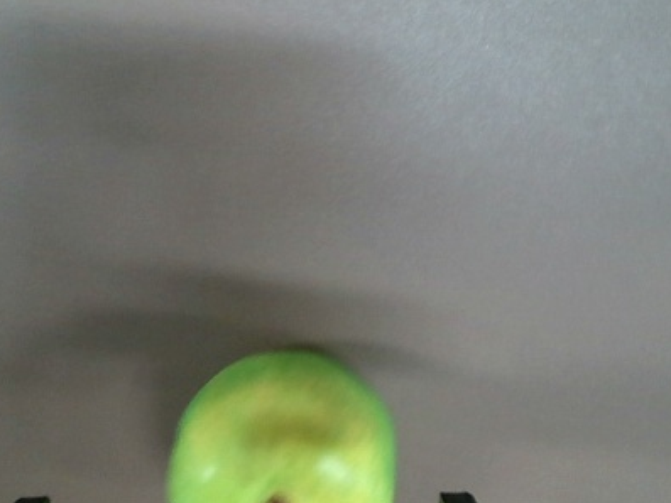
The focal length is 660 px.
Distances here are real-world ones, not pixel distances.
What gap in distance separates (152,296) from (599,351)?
174 mm

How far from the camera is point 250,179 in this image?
23.7cm

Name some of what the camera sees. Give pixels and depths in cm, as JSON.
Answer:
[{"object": "round yellow-green apple", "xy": [283, 475], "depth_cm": 20.3}]

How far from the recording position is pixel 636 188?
0.24 meters

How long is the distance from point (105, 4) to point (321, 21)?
7.4 cm

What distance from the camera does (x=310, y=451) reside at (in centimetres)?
20.4

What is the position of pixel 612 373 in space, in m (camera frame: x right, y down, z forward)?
(0.108, 0.048, 0.260)

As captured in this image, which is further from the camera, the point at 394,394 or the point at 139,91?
the point at 394,394

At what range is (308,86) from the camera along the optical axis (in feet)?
0.75

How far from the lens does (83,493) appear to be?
27.4 centimetres

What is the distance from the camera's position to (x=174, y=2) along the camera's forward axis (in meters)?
0.22

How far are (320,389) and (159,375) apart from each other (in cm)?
7.7

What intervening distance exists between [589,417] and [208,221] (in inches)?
6.66

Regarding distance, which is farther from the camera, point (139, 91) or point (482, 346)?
point (482, 346)

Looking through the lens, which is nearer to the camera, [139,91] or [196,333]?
[139,91]

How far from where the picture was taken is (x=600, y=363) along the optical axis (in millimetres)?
259

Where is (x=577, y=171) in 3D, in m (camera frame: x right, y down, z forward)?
(0.085, -0.028, 0.237)

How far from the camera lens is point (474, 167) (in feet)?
0.78
